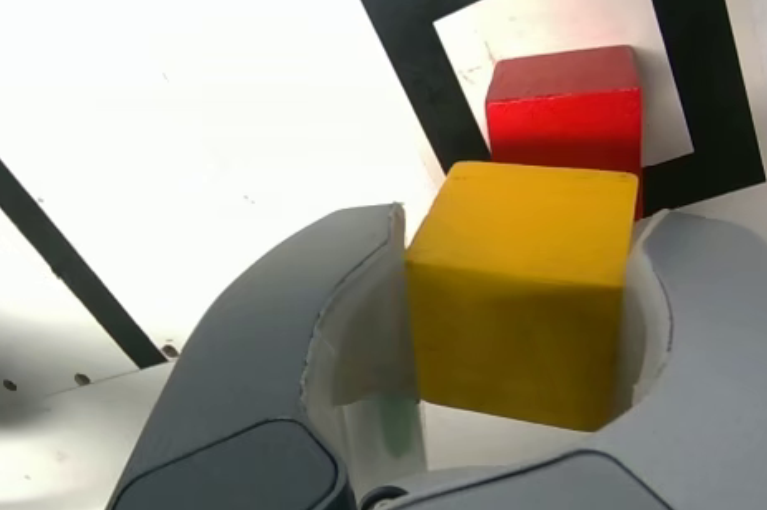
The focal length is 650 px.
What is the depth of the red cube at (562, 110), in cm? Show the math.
Real span: about 3.9 cm
Opposite edges: (486, 110), (641, 110)
Apparent span = 641 - 486 = 155 px
Distance = focal length * real span / apparent span = 650 * 3.9 / 155 = 16.4 cm
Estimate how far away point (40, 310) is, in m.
0.313
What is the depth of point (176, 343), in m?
0.307
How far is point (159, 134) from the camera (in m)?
0.243
